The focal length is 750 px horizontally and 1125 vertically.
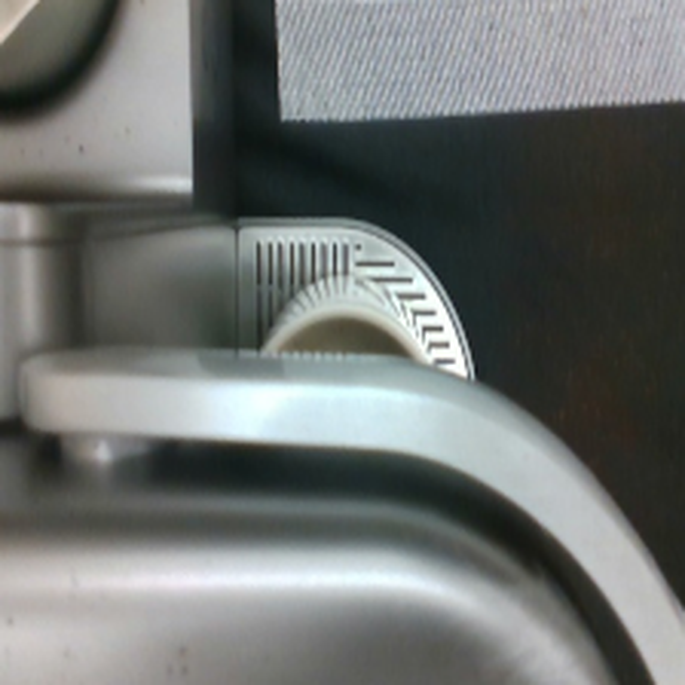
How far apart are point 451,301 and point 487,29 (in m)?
0.10

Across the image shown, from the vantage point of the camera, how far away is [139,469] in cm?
12.8

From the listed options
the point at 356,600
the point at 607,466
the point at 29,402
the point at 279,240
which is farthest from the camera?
the point at 607,466

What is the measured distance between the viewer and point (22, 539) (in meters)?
0.11

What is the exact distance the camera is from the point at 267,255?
39.3 centimetres

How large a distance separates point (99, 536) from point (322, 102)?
31.5cm

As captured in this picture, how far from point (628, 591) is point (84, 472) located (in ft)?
0.29

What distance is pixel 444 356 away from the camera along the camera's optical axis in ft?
1.29

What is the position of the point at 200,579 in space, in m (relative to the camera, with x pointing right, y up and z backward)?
(-0.022, -0.023, -0.110)

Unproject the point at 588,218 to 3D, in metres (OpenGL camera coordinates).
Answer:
(0.130, 0.046, -0.417)

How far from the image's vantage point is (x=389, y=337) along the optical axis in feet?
1.02

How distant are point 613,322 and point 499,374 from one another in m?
0.07

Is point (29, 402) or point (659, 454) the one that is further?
point (659, 454)

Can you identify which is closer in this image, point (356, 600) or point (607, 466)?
point (356, 600)

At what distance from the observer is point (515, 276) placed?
41.9 cm

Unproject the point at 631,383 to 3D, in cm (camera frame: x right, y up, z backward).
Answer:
(15.6, -1.5, -42.5)

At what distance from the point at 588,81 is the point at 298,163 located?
161 mm

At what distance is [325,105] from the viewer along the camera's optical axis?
16.10 inches

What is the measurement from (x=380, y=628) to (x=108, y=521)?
0.140ft

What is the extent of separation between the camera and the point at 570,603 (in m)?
0.12

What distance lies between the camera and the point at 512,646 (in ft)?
0.36

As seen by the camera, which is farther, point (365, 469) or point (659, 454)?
point (659, 454)

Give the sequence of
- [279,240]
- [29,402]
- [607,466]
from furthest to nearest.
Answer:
[607,466], [279,240], [29,402]
